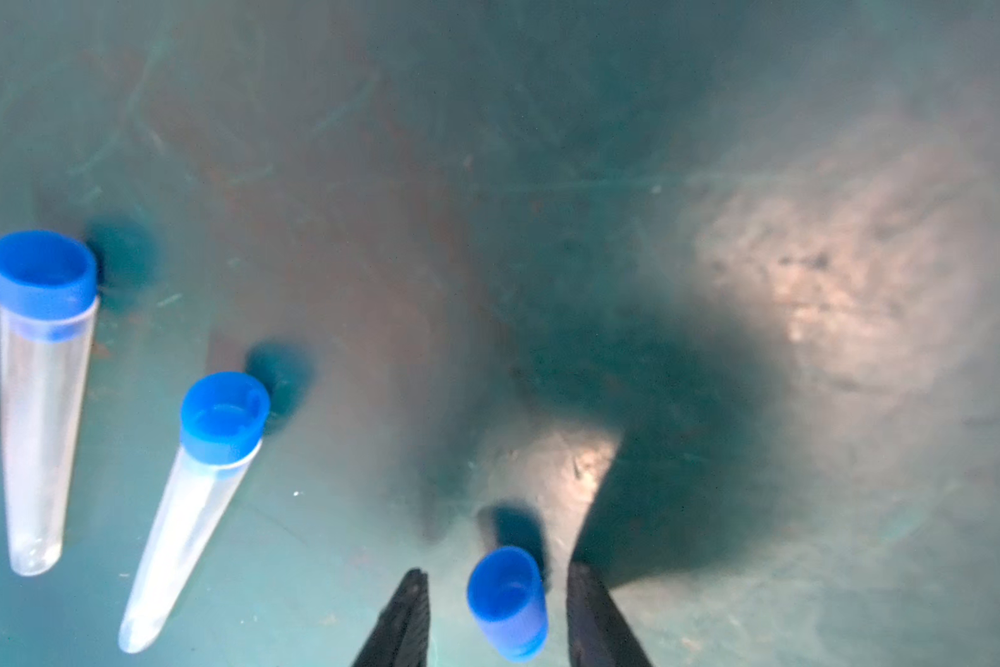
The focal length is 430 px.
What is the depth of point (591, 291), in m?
0.067
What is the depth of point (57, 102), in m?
0.081
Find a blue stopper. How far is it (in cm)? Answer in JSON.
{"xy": [507, 602], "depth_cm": 8.9}
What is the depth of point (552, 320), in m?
0.071
